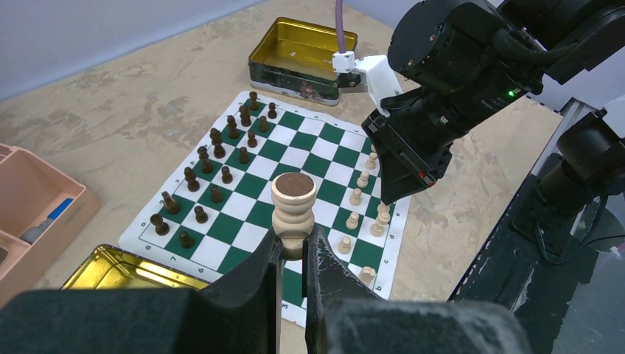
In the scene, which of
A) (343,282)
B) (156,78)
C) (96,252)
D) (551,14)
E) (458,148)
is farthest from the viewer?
(156,78)

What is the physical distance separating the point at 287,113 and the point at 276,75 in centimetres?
6.9

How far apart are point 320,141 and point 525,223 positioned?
32.5 cm

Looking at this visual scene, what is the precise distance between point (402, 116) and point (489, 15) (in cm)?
12.4

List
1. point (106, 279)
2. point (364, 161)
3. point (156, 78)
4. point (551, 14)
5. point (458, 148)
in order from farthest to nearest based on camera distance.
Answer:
1. point (156, 78)
2. point (458, 148)
3. point (364, 161)
4. point (106, 279)
5. point (551, 14)

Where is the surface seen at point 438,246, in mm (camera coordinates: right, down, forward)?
(164, 90, 427)

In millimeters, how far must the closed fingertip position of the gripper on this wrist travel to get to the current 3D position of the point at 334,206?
300

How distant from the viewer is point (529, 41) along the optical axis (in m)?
0.231

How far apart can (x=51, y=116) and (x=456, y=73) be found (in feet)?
1.943

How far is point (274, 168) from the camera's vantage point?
477mm

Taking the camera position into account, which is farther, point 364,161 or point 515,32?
point 364,161

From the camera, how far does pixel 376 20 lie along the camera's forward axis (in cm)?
77.7

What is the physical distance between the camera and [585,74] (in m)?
0.605

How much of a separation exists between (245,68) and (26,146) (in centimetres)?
36.8

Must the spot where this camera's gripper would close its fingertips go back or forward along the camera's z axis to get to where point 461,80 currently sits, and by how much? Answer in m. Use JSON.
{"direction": "forward", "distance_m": 0.094}

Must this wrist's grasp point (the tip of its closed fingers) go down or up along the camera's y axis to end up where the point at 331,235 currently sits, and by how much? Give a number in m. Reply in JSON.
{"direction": "down", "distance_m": 0.048}

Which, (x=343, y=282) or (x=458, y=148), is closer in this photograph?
(x=343, y=282)

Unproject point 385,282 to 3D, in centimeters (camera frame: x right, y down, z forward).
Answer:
(8.4, 12.5, 38.9)

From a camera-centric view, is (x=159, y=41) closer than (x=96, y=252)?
No

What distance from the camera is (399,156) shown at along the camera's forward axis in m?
0.336

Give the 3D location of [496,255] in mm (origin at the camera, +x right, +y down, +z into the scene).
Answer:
(241, 101, 422)

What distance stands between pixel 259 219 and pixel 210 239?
2.60 inches

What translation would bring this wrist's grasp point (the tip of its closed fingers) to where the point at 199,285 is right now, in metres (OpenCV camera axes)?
(-0.113, 0.082, 0.173)

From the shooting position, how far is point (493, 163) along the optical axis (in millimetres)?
527

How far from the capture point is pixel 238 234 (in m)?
0.409

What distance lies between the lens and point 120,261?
344 mm

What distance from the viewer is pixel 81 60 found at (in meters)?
0.584
